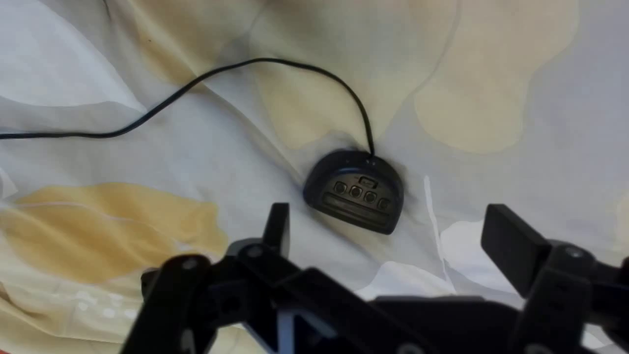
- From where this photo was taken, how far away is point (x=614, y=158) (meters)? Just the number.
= 0.355
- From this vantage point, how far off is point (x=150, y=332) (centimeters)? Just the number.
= 8.2
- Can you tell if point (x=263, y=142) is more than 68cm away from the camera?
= no
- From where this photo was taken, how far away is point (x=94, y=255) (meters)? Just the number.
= 0.397
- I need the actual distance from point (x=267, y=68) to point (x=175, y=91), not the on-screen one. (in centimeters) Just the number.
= 8.8
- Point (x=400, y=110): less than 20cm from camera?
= no
